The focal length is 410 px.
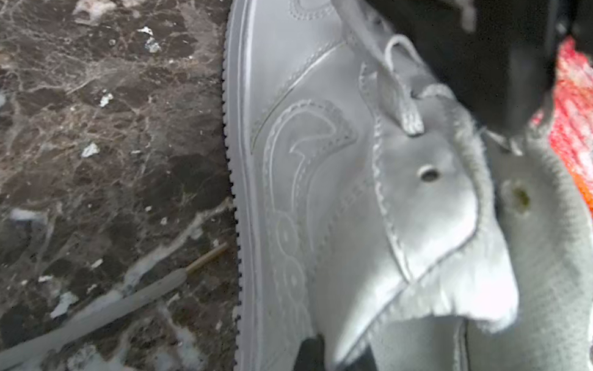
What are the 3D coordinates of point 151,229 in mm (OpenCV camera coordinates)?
(-55, 14, 167)

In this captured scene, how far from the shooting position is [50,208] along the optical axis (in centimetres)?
15.8

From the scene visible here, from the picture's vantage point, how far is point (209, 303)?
16.9cm

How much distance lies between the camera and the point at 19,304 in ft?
0.50

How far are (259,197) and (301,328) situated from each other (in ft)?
0.14

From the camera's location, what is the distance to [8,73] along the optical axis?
16.0cm

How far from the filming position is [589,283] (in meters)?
0.09

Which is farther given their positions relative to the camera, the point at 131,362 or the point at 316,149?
the point at 131,362

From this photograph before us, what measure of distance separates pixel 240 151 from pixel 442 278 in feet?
0.31

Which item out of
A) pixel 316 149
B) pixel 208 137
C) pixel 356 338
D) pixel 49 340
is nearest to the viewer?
pixel 356 338

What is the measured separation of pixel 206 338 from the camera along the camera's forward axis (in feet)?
0.55

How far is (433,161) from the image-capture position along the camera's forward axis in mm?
85

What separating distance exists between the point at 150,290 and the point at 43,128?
0.228 feet

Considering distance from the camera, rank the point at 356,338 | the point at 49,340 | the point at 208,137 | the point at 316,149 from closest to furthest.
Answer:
the point at 356,338, the point at 316,149, the point at 49,340, the point at 208,137

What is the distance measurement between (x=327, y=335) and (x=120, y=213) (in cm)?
10.7

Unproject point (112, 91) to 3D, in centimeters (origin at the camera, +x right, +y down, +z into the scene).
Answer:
(-7.5, -3.7, 17.0)

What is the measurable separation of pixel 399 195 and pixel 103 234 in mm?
121

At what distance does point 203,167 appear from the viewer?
176 mm

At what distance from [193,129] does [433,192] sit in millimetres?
122

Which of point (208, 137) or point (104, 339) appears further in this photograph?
point (208, 137)

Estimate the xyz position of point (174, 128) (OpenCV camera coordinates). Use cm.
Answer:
(-5.1, -2.3, 17.5)

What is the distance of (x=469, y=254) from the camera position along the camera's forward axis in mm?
79
